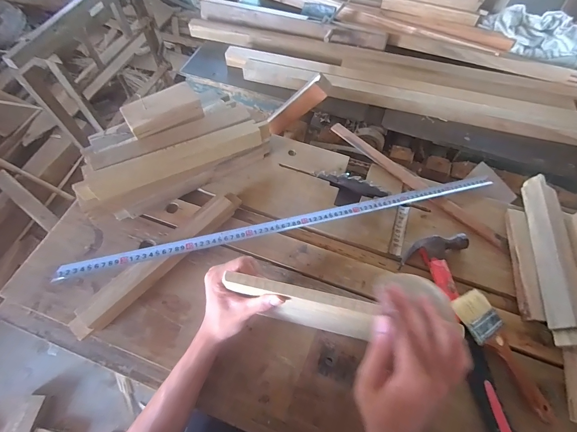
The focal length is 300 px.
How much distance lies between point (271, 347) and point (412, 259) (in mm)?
277

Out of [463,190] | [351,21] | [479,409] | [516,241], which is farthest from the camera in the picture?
[351,21]

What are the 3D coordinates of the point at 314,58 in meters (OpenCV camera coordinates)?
(0.076, -0.463, 0.884)

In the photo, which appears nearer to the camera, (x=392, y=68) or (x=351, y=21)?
(x=392, y=68)

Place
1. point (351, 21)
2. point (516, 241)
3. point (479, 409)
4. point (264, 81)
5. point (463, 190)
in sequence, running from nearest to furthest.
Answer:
1. point (479, 409)
2. point (516, 241)
3. point (463, 190)
4. point (264, 81)
5. point (351, 21)

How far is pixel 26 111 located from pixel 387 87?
6.355 feet

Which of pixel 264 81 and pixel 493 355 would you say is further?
pixel 264 81

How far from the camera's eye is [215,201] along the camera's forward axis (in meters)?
0.536

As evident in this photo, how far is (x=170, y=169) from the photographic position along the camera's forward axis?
0.511 meters

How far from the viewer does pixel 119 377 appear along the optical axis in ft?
3.844

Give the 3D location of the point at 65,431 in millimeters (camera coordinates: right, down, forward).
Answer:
(-808, 783, 1095)

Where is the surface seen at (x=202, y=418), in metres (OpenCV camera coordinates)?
(-0.158, 0.375, 0.556)

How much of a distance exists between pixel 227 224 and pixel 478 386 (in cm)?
46.6

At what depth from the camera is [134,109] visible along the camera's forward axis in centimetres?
50.6

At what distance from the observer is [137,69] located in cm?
188.3

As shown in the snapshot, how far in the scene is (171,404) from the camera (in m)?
0.377

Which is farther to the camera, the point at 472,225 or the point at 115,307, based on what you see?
the point at 472,225

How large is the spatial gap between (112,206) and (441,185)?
24.19 inches

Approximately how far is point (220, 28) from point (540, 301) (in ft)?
3.419

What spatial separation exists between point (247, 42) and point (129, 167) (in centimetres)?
64.6

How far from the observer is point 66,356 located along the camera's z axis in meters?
1.220

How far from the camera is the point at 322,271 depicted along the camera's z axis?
1.681ft

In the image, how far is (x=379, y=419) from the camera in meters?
0.303
